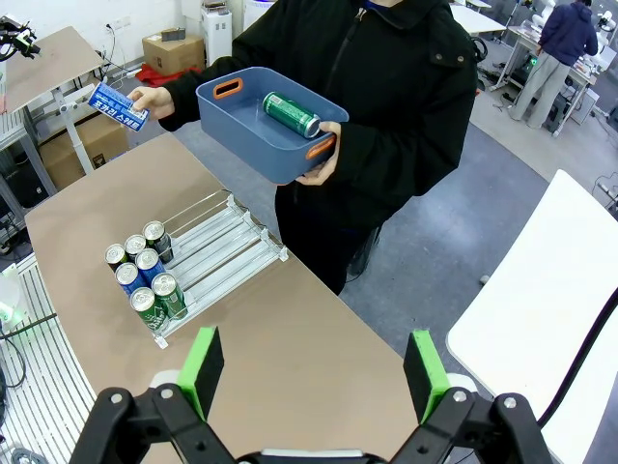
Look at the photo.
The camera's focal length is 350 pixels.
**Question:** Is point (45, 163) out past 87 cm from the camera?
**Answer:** Yes

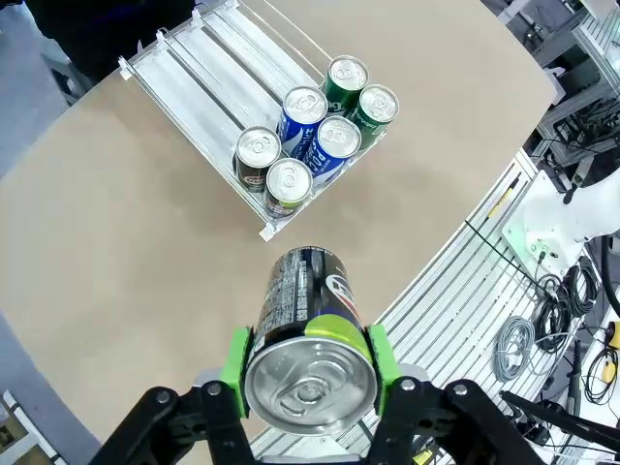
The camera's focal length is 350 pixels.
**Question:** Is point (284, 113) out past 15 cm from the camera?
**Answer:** Yes

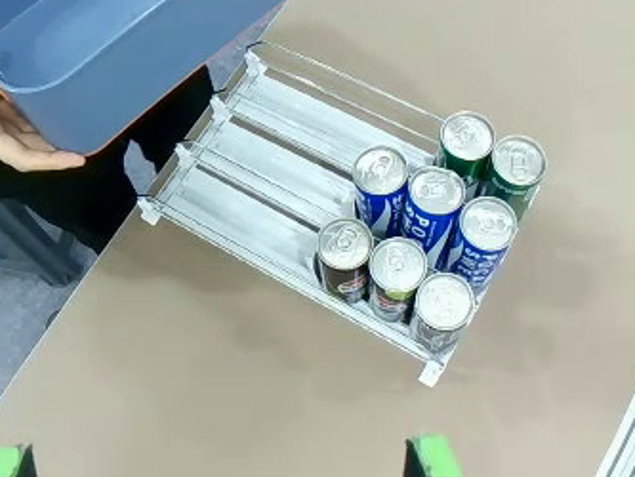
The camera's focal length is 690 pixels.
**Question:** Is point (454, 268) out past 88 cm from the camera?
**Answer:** No

